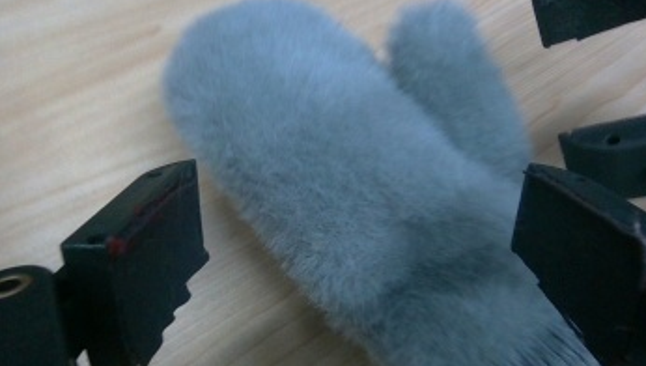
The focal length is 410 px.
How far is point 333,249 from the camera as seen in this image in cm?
11.3

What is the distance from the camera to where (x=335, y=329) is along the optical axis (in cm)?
15.7

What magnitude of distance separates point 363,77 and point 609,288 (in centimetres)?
8.4

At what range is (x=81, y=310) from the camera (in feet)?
0.218

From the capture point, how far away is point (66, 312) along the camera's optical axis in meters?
0.066

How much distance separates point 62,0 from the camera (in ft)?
0.712

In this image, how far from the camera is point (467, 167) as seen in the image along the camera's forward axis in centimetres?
10.5

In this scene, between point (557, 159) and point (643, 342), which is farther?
point (557, 159)

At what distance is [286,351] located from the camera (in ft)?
0.497

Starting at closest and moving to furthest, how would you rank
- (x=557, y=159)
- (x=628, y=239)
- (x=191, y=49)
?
1. (x=628, y=239)
2. (x=191, y=49)
3. (x=557, y=159)

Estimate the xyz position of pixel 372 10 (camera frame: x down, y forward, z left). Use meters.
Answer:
(-0.106, 0.245, -0.030)

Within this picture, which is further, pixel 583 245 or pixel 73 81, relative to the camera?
pixel 73 81

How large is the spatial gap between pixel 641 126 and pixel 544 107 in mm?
155

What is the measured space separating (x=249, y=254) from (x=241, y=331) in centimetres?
3.0

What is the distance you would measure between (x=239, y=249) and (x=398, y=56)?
0.317 feet

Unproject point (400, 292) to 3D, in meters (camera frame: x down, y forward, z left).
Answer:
(0.031, 0.115, -0.022)

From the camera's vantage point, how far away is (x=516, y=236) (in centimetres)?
9.3

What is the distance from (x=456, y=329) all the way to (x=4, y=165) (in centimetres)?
18.7

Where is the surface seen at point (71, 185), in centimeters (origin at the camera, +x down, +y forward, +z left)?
(0.1, 17.0, 10.6)

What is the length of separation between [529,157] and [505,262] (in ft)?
0.148

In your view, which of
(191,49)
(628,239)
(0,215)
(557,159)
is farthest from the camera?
(557,159)

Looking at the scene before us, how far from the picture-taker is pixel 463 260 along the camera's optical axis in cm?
10.5

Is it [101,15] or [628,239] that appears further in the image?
[101,15]
